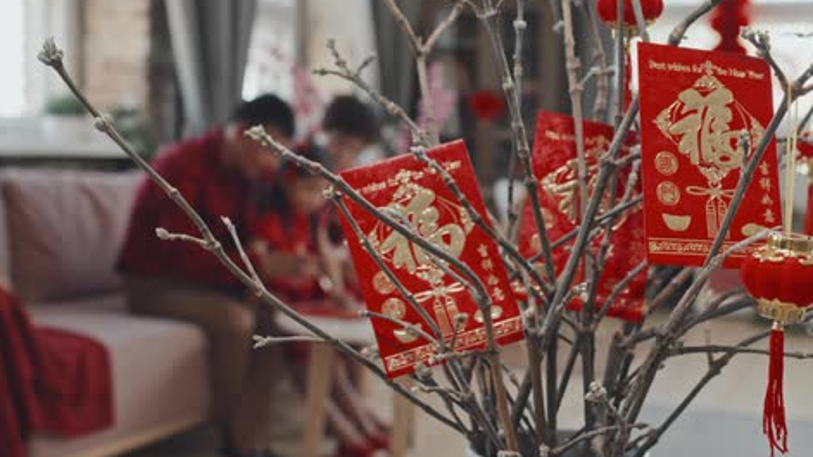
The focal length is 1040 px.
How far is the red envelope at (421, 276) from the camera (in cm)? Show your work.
Endpoints: (402, 154), (461, 350)
Physical size ≈ 12.2 cm
Apparent size = √((461 - 402)² + (350 - 154)²) = 205 px
Distance = focal length · physical size / apparent size = 1040 · 12.2 / 205 = 61.9 cm
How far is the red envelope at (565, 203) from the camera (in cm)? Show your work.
Endpoints: (608, 124), (608, 316)
Physical size ≈ 13.0 cm
Apparent size = 316 - 124 = 192 px
Distance = focal length · physical size / apparent size = 1040 · 13.0 / 192 = 70.4 cm
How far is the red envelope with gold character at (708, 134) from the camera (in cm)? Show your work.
Endpoints: (691, 48), (701, 265)
Physical size ≈ 12.4 cm
Apparent size = √((701 - 691)² + (265 - 48)²) = 217 px
Distance = focal length · physical size / apparent size = 1040 · 12.4 / 217 = 59.4 cm
